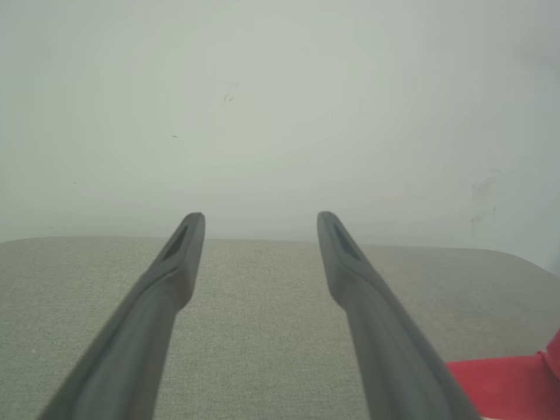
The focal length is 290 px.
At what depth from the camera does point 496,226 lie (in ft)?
2.916

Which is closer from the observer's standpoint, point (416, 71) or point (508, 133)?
point (416, 71)

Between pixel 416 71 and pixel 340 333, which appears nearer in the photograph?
pixel 340 333

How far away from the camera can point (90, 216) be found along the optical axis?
2.109 feet

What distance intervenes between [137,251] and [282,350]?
0.294 m

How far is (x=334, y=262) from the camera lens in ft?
0.278

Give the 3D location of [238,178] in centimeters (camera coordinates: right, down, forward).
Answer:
(-9.8, -7.6, 67.3)

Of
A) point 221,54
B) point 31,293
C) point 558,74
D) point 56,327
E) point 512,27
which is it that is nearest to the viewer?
point 56,327

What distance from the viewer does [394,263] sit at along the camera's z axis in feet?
1.719

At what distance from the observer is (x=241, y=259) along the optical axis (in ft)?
1.556

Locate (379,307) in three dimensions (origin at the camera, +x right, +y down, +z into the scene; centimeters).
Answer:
(2.4, 2.3, 6.9)

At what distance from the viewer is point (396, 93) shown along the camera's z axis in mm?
665

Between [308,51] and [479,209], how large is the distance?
674 mm

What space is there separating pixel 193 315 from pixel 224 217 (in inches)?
15.19

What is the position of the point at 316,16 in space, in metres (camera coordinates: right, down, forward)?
(0.075, -0.398, 0.570)

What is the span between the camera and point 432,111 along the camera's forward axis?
27.55 inches

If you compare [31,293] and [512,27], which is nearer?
[31,293]

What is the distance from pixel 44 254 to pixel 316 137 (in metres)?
0.565

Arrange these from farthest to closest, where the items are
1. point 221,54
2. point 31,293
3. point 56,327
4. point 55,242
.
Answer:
point 221,54, point 55,242, point 31,293, point 56,327

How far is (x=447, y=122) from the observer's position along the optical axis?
28.25 inches

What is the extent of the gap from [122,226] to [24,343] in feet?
1.391

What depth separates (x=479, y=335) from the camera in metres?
0.369

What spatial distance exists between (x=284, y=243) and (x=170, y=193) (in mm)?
301
